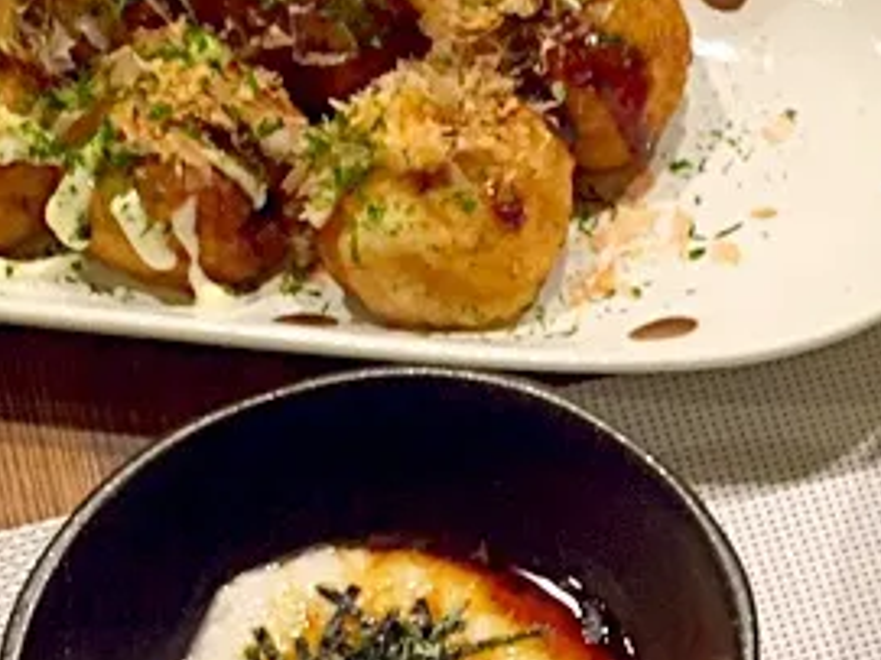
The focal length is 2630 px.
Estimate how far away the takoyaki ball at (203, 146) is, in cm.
48.3
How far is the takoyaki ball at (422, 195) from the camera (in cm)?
47.8
